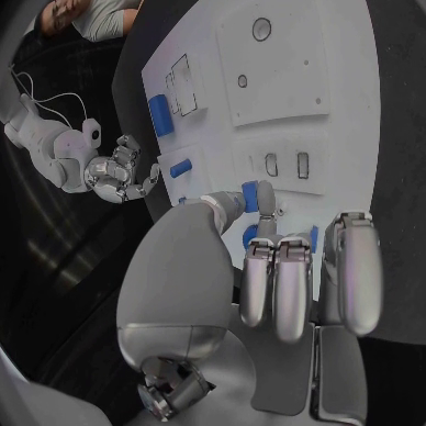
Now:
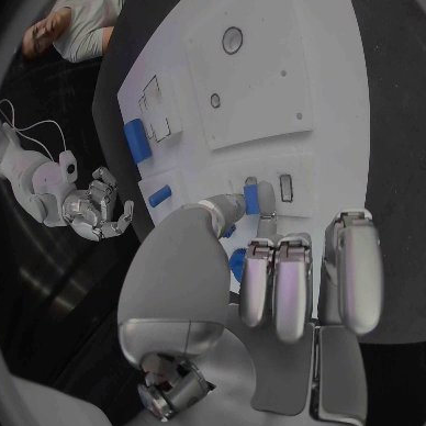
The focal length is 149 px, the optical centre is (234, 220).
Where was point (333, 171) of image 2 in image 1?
[346, 154]
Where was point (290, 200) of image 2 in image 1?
[306, 177]
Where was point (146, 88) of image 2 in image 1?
[175, 65]
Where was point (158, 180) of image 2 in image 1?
[179, 154]
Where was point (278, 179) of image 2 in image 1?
[296, 157]
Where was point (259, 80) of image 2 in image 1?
[284, 67]
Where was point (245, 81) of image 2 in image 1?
[271, 66]
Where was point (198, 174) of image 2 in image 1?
[219, 149]
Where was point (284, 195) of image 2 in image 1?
[301, 173]
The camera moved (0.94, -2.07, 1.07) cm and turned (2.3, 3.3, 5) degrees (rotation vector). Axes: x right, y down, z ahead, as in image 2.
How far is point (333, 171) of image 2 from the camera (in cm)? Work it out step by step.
In image 1: (346, 154)
Lens distortion: too large to triangulate
Depth by eye ≈ 11.2 cm
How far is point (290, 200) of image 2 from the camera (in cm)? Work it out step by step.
In image 1: (306, 177)
Lens distortion: too large to triangulate
Depth by eye ≈ 13.8 cm
